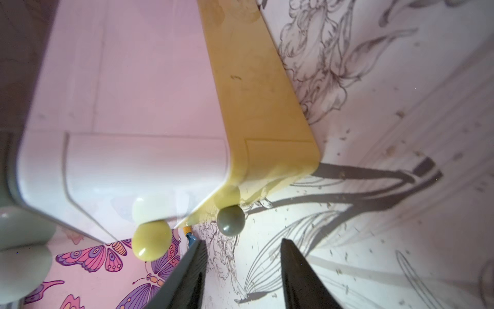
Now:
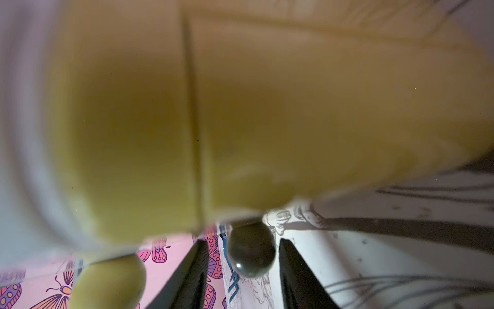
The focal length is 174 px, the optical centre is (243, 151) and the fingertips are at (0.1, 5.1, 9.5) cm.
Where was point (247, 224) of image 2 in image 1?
[231, 204]
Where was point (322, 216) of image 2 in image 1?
[270, 201]
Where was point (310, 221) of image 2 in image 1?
[264, 205]
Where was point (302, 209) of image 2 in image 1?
[260, 199]
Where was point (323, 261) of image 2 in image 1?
[270, 226]
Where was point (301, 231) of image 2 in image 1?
[258, 213]
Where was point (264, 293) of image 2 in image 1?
[229, 268]
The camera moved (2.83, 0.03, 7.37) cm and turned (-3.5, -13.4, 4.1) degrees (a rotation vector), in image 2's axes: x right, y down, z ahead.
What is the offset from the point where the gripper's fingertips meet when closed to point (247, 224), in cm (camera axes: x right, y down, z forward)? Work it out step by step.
Same point in image 1: (231, 204)
Lens distortion: small
Without the rotation = (231, 204) rotated by (3.5, 13.4, -4.1) degrees = (275, 192)
Disparity in y = 192 - 224 = -32 px
Pixels from centre = 192 - 151 = 41 px
Depth = (focal length · move down - pixels from centre · move ahead) / disparity = (174 · 0.03 - 41 · 7.37) / (-32) = (5.22 - 302.17) / (-32) = -296.95 / (-32) = 9.3 cm
Right of the camera ≈ 0.3 cm
Down from the camera ≈ 3.6 cm
From the fingertips = (right, down, depth) - fingertips = (0.3, 3.6, 9.3) - (0.1, 5.1, 9.5) = (0.2, -1.5, -0.2) cm
Would the fingertips close on that exact spot? maybe
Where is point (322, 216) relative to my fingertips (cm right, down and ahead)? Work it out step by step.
Same point in image 1: (270, 201)
Lens distortion: small
Without the rotation = (270, 201) rotated by (3.5, 13.4, -4.1) degrees = (317, 189)
Disparity in y = 189 - 216 = -27 px
Pixels from centre = 189 - 151 = 38 px
Depth = (focal length · move down - pixels from centre · move ahead) / disparity = (174 · 0.03 - 38 · 7.37) / (-27) = (5.22 - 280.06) / (-27) = -274.84 / (-27) = 10.2 cm
Right of the camera ≈ 4.7 cm
Down from the camera ≈ 3.6 cm
From the fingertips = (right, down, depth) - fingertips = (4.7, 3.6, 10.2) - (0.1, 5.1, 9.5) = (4.6, -1.5, 0.7) cm
Would the fingertips close on that exact spot? maybe
